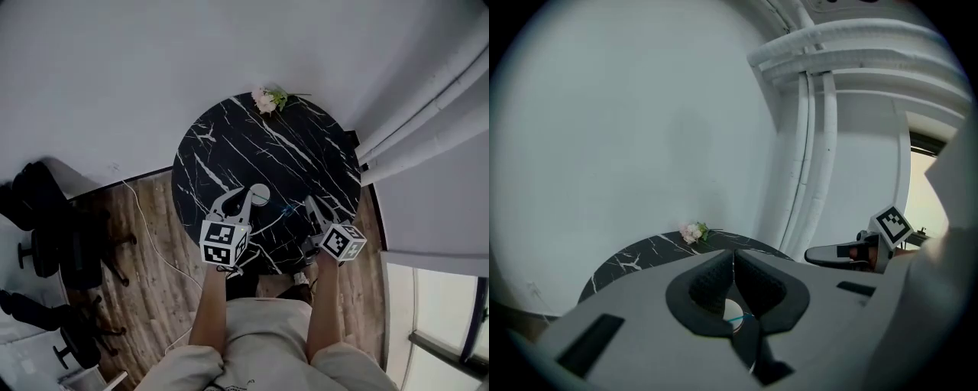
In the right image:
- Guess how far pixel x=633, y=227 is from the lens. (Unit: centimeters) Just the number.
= 44.1
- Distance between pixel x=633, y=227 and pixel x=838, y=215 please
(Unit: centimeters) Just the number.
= 133.7
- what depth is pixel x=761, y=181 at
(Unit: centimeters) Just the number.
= 105.6
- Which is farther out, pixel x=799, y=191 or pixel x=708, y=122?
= pixel x=799, y=191
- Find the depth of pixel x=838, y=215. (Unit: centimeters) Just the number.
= 72.2
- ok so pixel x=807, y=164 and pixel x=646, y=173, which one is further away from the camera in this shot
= pixel x=807, y=164
